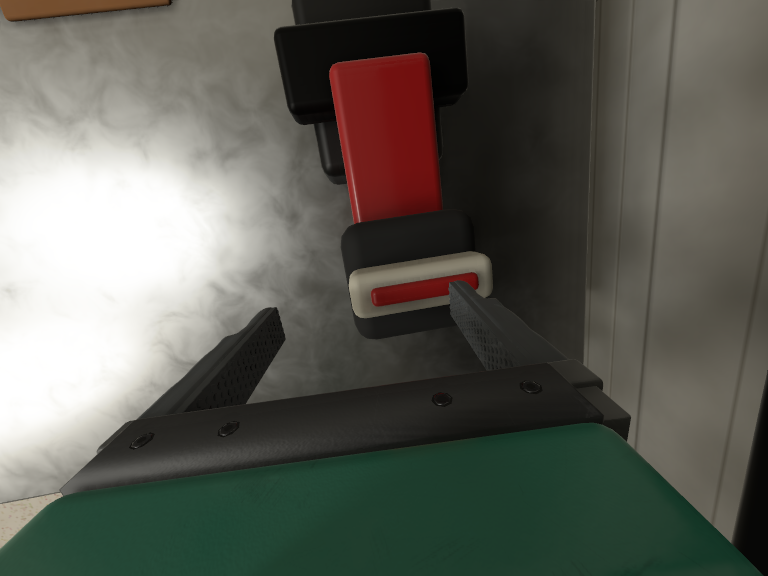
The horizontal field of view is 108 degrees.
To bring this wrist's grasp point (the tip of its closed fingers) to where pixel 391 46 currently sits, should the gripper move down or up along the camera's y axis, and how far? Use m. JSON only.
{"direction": "up", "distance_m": 0.263}

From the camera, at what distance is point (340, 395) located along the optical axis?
0.236ft

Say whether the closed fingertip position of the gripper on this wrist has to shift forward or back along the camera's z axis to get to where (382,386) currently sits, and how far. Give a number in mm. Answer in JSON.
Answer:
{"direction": "back", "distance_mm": 112}

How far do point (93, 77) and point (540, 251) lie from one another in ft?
2.423

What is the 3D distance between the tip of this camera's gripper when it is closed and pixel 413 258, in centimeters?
9.6

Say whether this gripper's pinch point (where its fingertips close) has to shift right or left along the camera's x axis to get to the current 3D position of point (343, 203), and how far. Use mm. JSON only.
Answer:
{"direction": "left", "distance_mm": 55}

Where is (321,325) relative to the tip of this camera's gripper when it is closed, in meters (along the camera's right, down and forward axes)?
(-0.101, 0.053, 0.324)

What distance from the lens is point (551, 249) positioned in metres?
0.515

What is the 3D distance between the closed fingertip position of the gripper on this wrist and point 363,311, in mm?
49

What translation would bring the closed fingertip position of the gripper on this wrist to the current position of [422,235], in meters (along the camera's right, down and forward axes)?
(0.047, -0.063, 0.073)

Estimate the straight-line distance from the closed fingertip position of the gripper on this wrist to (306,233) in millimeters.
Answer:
325

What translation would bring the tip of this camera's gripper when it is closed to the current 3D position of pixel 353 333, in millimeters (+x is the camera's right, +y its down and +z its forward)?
(-44, 68, 333)

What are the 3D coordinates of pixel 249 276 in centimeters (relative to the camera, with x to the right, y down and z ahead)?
(-22.8, -1.9, 47.7)

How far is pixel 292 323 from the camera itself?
50.3 centimetres

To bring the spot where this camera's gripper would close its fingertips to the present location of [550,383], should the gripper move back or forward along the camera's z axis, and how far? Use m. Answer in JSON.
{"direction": "back", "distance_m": 0.119}

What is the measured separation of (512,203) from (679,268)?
0.534 meters

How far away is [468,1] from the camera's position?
414mm

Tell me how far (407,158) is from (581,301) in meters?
0.469

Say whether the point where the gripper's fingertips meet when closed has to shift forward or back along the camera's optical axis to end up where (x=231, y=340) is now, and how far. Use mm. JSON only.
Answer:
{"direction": "back", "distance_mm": 46}

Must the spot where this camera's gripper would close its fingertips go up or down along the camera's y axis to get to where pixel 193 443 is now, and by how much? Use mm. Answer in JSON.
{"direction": "down", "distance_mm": 20}
